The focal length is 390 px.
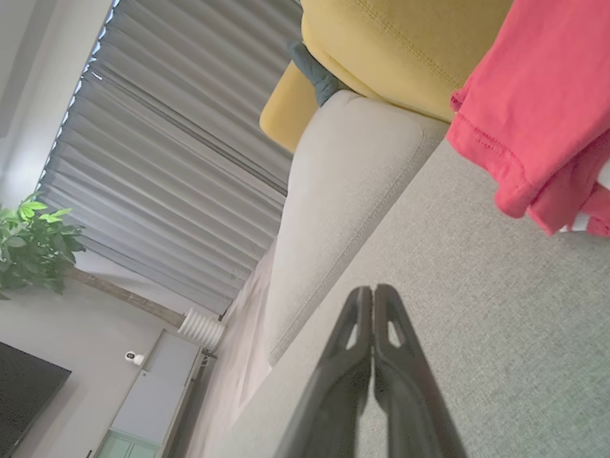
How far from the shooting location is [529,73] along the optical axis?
0.193 m

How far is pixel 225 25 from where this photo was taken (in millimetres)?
3560

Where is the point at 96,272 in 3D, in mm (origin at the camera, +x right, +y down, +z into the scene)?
(-1913, 416, 3941)

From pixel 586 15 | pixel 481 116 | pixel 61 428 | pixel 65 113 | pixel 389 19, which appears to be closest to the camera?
pixel 586 15

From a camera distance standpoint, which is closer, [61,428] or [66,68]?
[61,428]

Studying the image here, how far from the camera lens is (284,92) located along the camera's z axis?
110.67 inches

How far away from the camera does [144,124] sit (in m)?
3.858

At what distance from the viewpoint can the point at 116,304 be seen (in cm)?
372.8

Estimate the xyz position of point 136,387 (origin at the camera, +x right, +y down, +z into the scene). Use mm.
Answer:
(-1117, 1063, 2727)

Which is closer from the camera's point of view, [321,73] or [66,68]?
[321,73]

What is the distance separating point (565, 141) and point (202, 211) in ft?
13.517

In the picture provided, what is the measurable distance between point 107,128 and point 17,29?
91.3 centimetres

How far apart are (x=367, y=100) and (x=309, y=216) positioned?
563 millimetres

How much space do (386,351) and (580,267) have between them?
139 mm

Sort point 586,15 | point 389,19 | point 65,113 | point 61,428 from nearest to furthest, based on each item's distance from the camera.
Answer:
point 586,15 → point 389,19 → point 61,428 → point 65,113

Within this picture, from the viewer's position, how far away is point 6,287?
3.294 meters

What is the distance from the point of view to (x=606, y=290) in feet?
0.479

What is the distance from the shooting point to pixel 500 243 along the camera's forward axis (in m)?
0.218

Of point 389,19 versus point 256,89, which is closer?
point 389,19

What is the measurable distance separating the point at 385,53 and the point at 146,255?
415.6 cm

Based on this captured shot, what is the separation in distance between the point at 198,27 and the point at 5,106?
168.0cm

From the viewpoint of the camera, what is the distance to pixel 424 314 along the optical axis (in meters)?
0.247

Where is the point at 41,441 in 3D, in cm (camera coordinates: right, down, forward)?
(-157.3, 127.2, 245.1)
